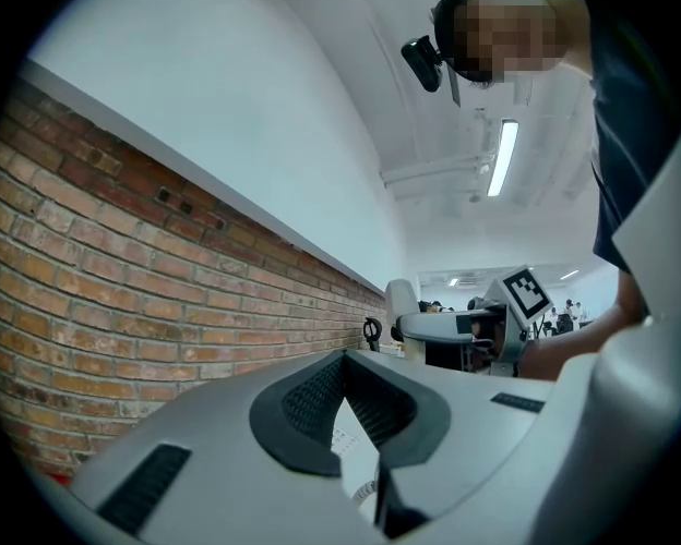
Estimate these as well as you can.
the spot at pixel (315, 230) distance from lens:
68.3 centimetres
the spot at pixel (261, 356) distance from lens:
56.3 centimetres
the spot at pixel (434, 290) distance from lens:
638.0 centimetres
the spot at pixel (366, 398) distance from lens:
8.3 centimetres
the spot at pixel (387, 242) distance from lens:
180.7 centimetres
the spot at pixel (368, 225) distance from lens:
126.0 centimetres
